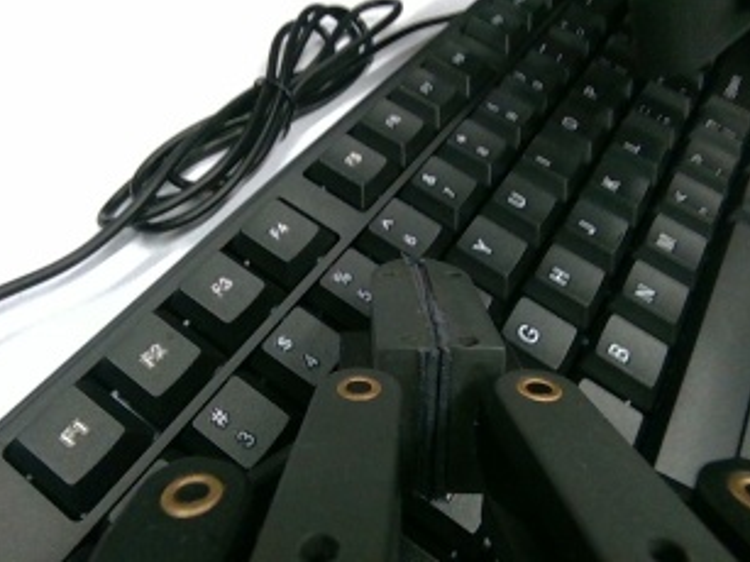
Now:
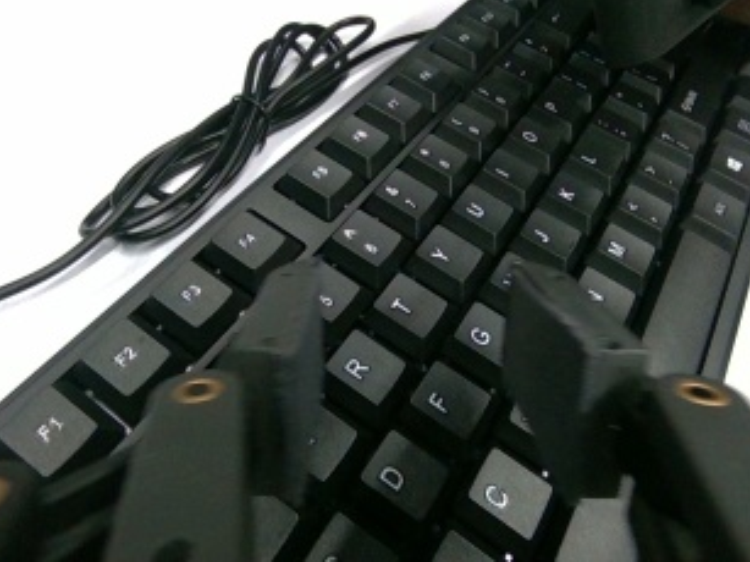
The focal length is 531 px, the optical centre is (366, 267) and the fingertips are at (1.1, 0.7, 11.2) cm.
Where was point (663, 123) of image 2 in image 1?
[707, 109]
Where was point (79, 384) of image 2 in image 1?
[104, 384]
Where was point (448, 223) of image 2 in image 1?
[489, 213]
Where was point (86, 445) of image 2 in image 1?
[114, 451]
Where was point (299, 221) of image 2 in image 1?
[332, 210]
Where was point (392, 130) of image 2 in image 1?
[426, 115]
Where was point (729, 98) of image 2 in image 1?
out of view
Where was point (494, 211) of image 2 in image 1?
[537, 201]
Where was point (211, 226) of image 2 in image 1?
[239, 215]
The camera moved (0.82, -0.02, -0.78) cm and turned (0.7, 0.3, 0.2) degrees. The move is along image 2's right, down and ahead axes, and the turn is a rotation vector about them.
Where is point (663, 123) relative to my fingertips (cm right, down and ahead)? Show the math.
Same point in image 1: (707, 109)
Lens distortion: small
Without the rotation = (707, 109) rotated by (-0.7, -0.3, -0.2) degrees = (701, 115)
Disparity in x = 701 - 663 = 38 px
Pixels from centre = 701 - 366 = 335 px
Depth = (focal length · move right - pixels from centre · move ahead) / disparity = (531 · 0.82 - 335 · (-0.78)) / 38 = (435.42 - (-261.3)) / 38 = 696.72 / 38 = 18.3 cm
Right of the camera = (x - centre x) · depth / focal length = (663 - 366) · 18.3 / 531 = 10.2 cm
Down from the camera = (y - centre y) · depth / focal length = (123 - 267) · 18.3 / 531 = -5.0 cm
Offset = (right, down, depth) - fingertips = (10.2, -5.0, 18.3) - (1.1, 0.7, 11.2) = (9.1, -5.7, 7.1) cm
Between the fingers? no
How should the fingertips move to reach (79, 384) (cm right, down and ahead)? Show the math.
Same point in image 1: (104, 384)
Lens distortion: small
Without the rotation = (104, 384) rotated by (-0.7, -0.3, -0.2) degrees = (100, 392)
Disparity in x = 100 - 79 = 21 px
Pixels from centre = 100 - 366 = -266 px
Depth = (focal length · move right - pixels from centre · move ahead) / disparity = (531 · 0.82 - (-266) · (-0.78)) / 21 = (435.42 - 207.48) / 21 = 227.94 / 21 = 10.9 cm
Right of the camera = (x - centre x) · depth / focal length = (79 - 366) · 10.9 / 531 = -5.9 cm
Down from the camera = (y - centre y) · depth / focal length = (384 - 267) · 10.9 / 531 = 2.4 cm
Offset = (right, down, depth) - fingertips = (-5.9, 2.4, 10.9) - (1.1, 0.7, 11.2) = (-7.0, 1.7, -0.3) cm
Between the fingers? no
